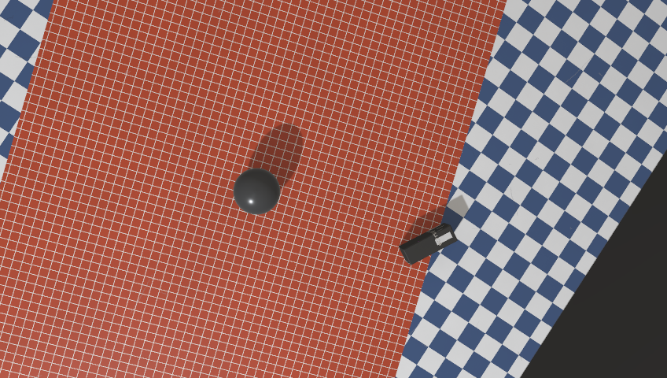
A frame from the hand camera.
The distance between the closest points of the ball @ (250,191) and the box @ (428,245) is 5.0 in.
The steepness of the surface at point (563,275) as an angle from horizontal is 0 deg.
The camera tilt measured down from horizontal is 85 deg.
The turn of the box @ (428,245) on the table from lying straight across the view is 27 deg.
